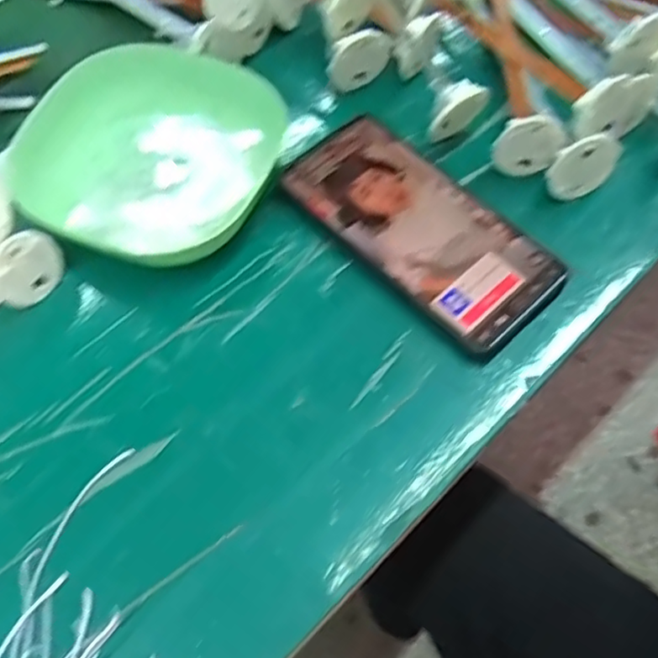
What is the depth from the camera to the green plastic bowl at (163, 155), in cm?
35.5
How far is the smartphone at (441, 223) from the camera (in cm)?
34.9
